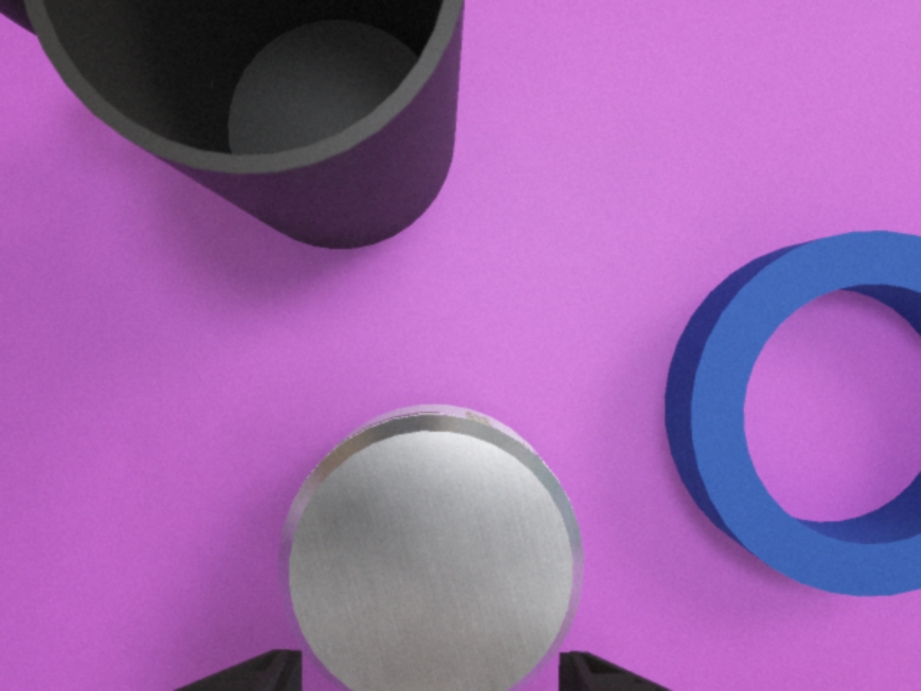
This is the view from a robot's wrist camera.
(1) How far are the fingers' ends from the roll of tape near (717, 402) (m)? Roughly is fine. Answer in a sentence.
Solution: From the fingertips, the distance to the roll of tape comes to 0.11m.
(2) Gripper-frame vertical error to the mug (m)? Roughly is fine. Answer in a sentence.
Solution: Aligning the fingers with the mug, as seen in the wrist camera, takes a vertical move of 0.14m up.
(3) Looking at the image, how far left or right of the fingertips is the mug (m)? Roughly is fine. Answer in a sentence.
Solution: The side offset from the fingertips to the mug works out to 0.05m to the left.
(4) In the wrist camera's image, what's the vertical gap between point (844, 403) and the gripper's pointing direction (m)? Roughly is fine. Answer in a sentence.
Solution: The TCP, moving up or down in the tool frame to center on point (844, 403), needs to go 0.04m up.
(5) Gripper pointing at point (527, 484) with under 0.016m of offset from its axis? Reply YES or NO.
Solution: NO
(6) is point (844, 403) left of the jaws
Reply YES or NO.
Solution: NO
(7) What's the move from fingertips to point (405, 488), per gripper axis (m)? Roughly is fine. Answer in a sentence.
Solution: To touch point (405, 488), the robot must shift its gripper 0.01m to the left, 0.02m up and 0.05m forward.
